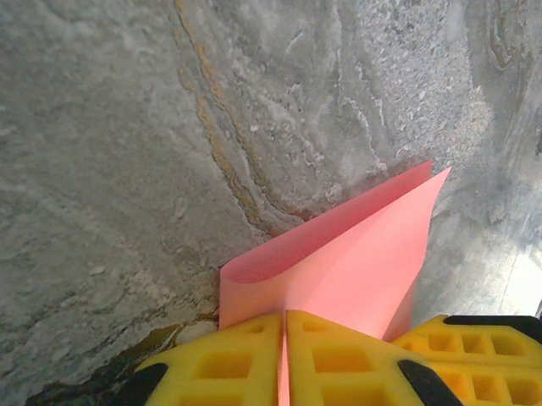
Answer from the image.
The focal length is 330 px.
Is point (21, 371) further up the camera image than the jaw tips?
no
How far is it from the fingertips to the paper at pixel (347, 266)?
3.0 centimeters
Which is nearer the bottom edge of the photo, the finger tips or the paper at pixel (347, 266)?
the finger tips
